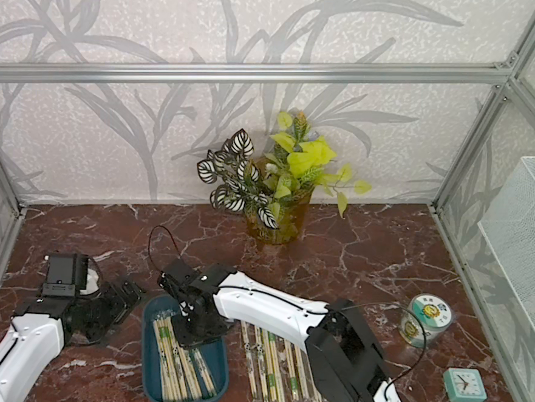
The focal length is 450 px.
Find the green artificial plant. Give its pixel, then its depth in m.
(294, 163), 0.979 m
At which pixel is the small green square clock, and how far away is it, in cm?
(461, 386), 88.2 cm
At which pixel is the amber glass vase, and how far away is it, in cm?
(288, 214), 118.4 cm
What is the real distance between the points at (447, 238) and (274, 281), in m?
0.514
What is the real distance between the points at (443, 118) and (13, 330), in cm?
104.7
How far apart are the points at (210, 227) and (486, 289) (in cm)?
69.6
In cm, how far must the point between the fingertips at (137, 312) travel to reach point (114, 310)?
10.1
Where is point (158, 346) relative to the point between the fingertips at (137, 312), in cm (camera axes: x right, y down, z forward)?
3.4, 8.1, 6.8
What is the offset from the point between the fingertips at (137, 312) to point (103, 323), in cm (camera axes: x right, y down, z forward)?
-4.1, 0.0, -11.1
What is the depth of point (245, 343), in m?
0.959
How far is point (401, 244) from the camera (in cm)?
114.5
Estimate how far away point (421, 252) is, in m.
1.127
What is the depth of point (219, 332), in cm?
87.6
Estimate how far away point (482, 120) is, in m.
1.047
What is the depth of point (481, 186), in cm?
110.6
